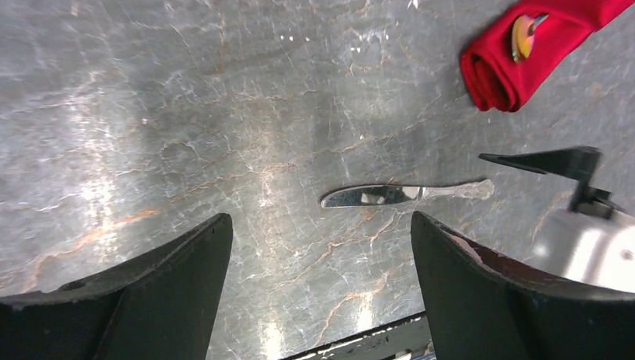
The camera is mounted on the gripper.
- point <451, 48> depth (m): 0.325
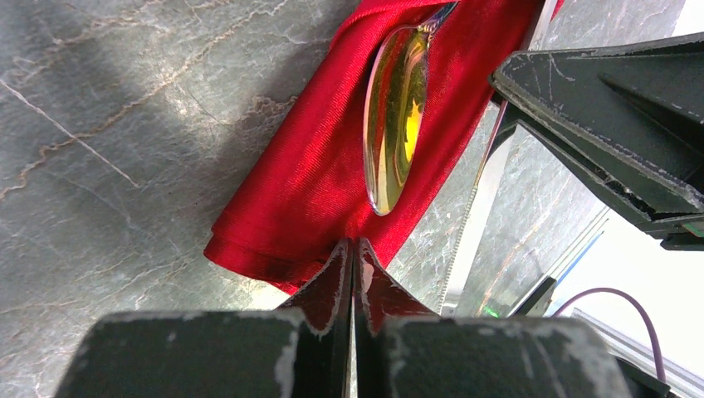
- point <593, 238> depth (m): 0.568
